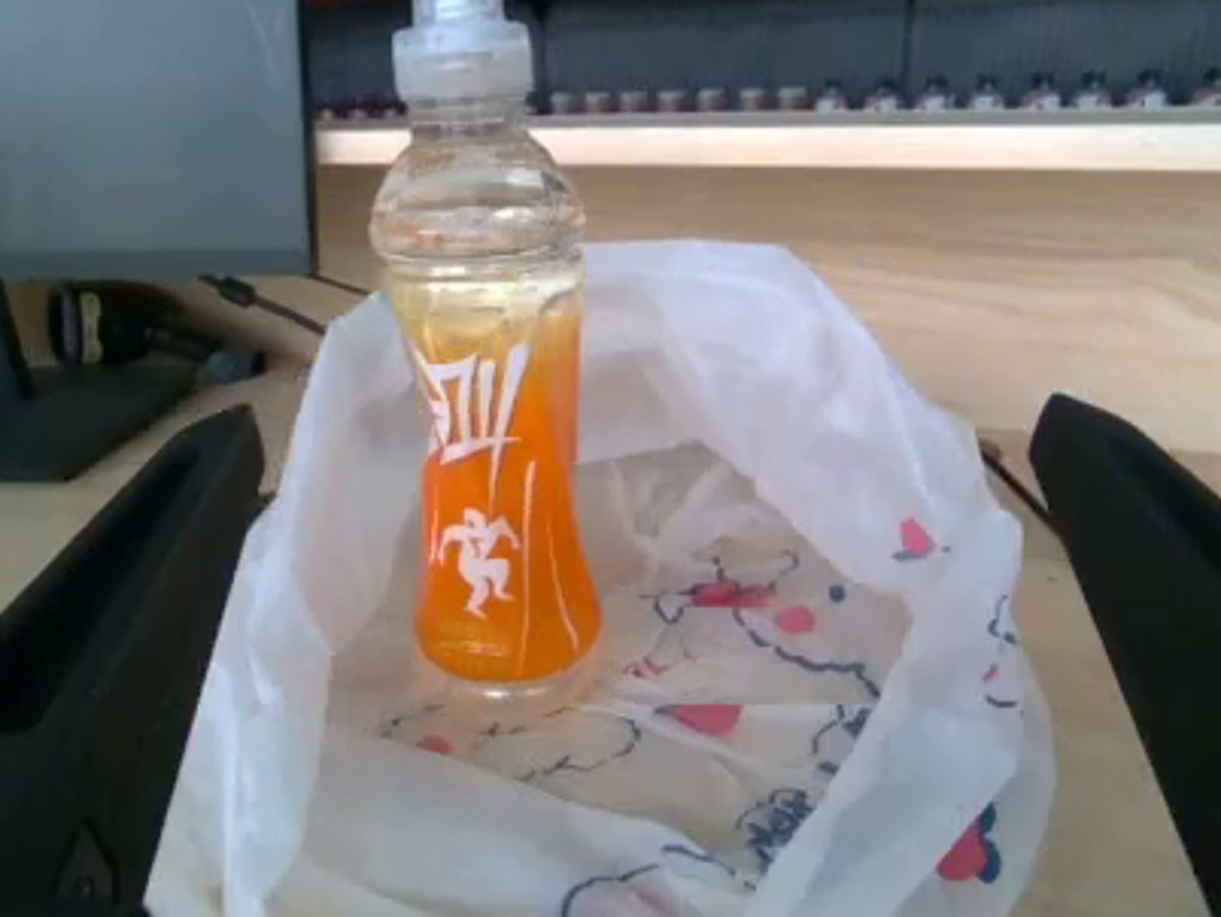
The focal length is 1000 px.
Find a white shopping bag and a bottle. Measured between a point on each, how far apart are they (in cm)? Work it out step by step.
White shopping bag: at (763, 812), depth ~ 31.2 cm
Bottle: at (475, 214), depth ~ 29.7 cm
Gap across the image ~ 20.3 cm
Depth gap = 31.2 - 29.7 = 1.5 cm
Distance = sqrt(gap across the image**2 + depth gap**2) = sqrt(20.3**2 + 1.5**2) = 20.4 cm
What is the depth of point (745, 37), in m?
1.922
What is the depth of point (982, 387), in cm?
59.3
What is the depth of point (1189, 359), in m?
0.547
